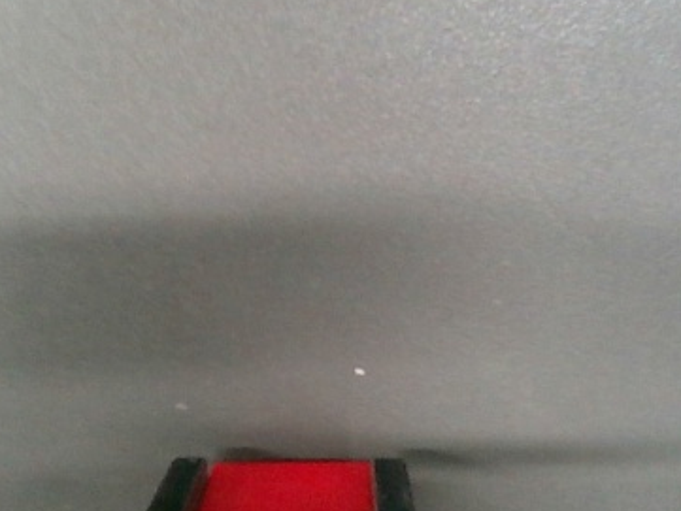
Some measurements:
1. Distance from the spot at pixel (493, 176) to the spot at pixel (332, 500)? Measure in centimeters.
7.3 centimeters
2. I'm wondering how far the spot at pixel (310, 131) is from the spot at pixel (576, 63). Measure in centimeters.
5.6 centimeters
3. The spot at pixel (325, 481) is less than 7 centimeters from camera, true?
no
4. Based on this photo, what's the distance between the spot at pixel (159, 82) and the spot at pixel (655, 17)? Measure in centimeters.
10.2 centimeters
5. Please report the distance between the lens and the spot at pixel (332, 500). Measure in centimeters.
13.8 centimeters
6. Estimate the camera's range to the spot at pixel (310, 131). Measure in centimeters.
15.3 centimeters
